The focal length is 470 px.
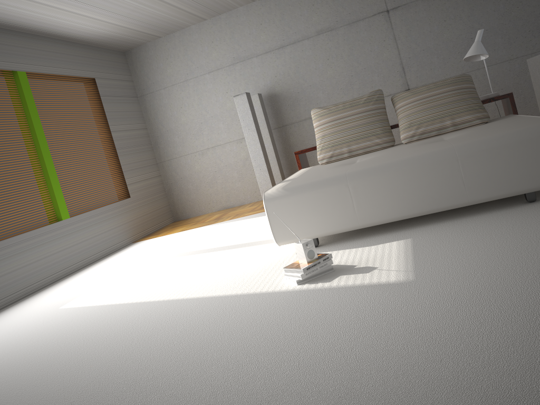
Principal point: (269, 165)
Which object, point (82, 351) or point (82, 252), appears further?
point (82, 252)

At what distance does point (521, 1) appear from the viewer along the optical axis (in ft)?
21.3

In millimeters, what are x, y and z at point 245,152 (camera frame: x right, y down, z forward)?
(-413, -211, 7845)

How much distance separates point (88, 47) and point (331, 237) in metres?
5.37

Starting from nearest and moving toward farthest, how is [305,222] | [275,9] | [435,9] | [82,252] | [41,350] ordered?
1. [41,350]
2. [305,222]
3. [82,252]
4. [435,9]
5. [275,9]

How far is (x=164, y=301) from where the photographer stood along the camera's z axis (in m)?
3.32

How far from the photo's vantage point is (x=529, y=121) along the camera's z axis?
337 centimetres

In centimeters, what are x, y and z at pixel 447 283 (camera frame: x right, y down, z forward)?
(85, 57, 224)

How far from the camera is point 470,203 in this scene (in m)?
3.23

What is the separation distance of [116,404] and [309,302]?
41.4 inches

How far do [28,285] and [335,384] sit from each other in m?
4.56

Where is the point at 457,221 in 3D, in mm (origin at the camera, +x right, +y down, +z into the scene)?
(1306, 393, 3239)

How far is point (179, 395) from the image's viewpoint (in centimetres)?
189

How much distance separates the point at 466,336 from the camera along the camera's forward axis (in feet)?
5.62

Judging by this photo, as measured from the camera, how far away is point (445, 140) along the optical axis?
3.77m

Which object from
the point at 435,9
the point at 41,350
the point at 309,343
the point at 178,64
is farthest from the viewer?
the point at 178,64

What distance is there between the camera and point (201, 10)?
7.21 meters

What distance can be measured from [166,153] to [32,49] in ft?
9.23

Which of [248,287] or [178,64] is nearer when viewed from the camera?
[248,287]

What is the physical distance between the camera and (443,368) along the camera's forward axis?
155 cm

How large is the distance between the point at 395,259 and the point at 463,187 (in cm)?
82

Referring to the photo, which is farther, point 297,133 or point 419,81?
point 297,133

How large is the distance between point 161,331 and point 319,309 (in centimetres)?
98
